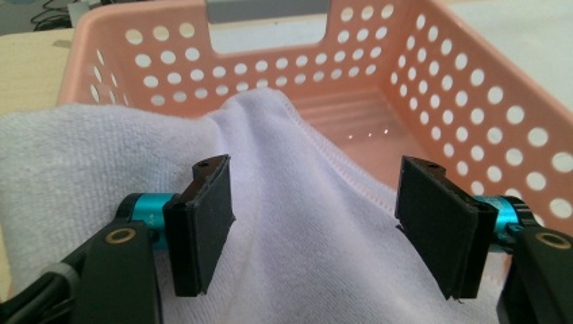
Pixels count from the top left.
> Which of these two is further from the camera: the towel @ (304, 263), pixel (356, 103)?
pixel (356, 103)
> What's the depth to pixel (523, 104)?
146 millimeters
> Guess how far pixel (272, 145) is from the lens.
177 millimeters
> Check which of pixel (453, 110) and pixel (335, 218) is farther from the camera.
pixel (453, 110)
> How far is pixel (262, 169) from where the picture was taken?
172 millimeters
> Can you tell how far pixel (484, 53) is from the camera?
159 millimeters
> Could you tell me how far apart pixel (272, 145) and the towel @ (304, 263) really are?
71 millimeters
